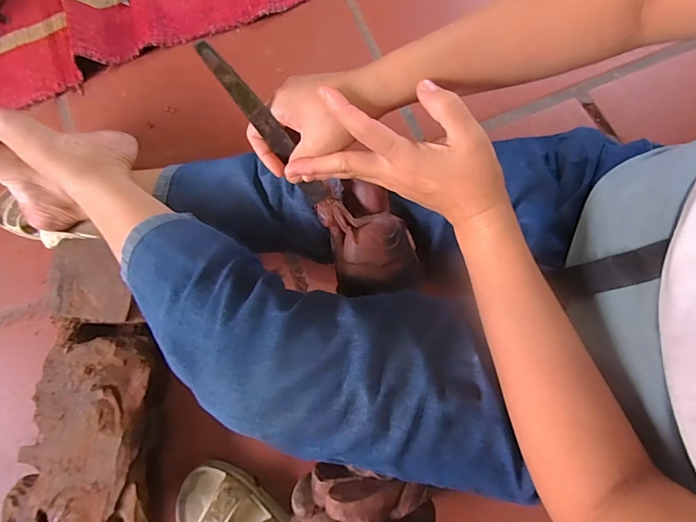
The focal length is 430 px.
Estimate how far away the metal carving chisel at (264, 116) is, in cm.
35.2
